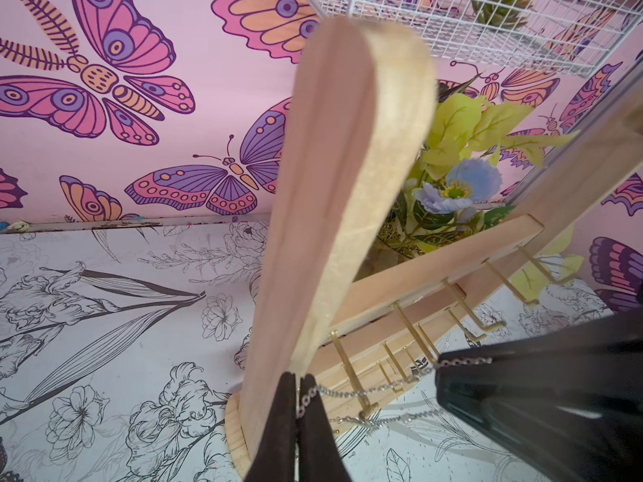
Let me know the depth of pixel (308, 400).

About 8.0 cm

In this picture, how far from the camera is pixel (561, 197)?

About 19.8 cm

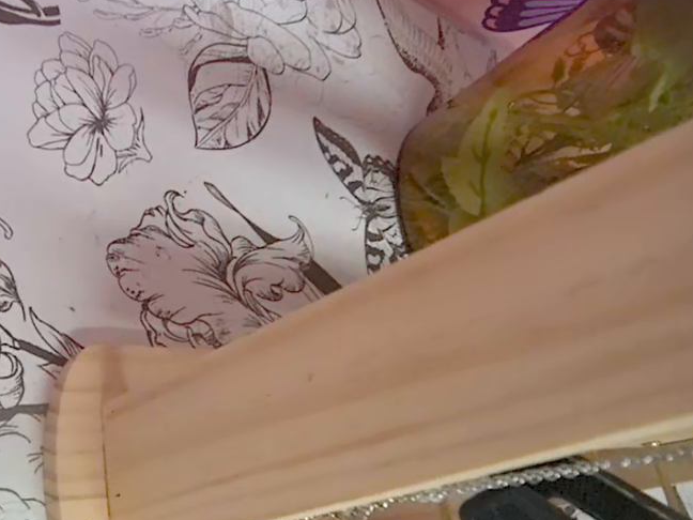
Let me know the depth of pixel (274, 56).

About 37.1 cm

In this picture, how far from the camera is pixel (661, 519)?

About 18.4 cm

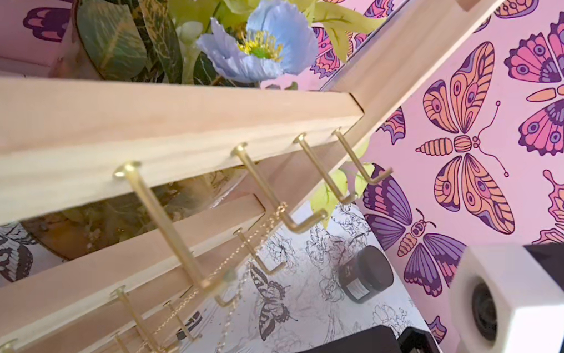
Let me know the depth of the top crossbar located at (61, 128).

About 7.7 cm

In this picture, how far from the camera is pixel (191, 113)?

About 10.2 cm

